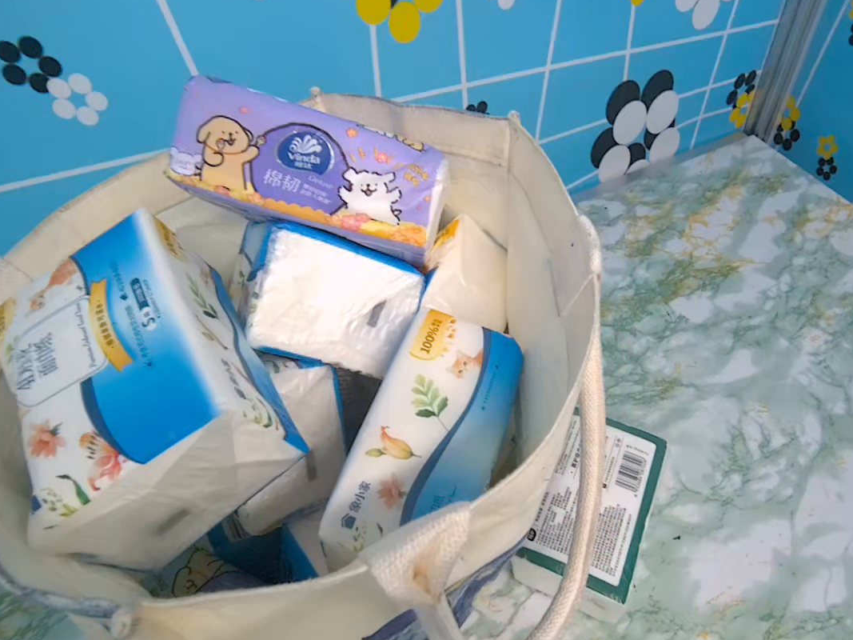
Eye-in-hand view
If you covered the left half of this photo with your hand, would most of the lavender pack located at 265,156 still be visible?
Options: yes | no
no
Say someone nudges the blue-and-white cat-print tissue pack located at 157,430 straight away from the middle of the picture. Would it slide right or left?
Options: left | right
left
